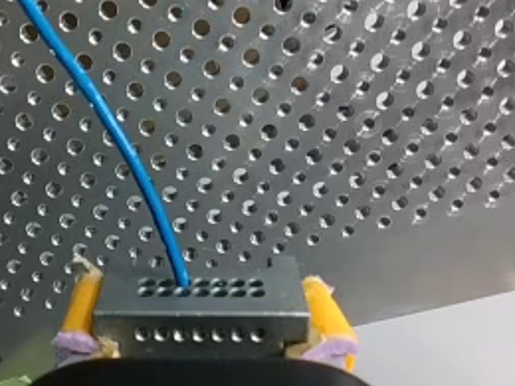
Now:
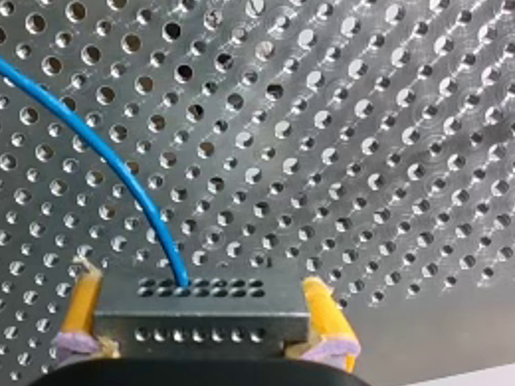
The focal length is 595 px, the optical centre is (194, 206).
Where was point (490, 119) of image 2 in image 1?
out of view
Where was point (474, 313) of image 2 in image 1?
out of view
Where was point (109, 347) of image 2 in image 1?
moved
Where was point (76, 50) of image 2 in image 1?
out of view
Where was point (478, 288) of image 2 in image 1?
out of view
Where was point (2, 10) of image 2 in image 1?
out of view
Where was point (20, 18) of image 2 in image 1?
out of view
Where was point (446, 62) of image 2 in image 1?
out of view
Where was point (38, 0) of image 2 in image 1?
out of view
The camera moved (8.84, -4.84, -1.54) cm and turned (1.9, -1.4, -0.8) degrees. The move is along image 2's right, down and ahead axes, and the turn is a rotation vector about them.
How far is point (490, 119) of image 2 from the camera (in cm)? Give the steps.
In image 1: out of view, so can't triangulate
Depth ≈ 29.3 cm
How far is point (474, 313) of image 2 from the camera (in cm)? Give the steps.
In image 1: out of view, so can't triangulate
Depth ≈ 34.1 cm
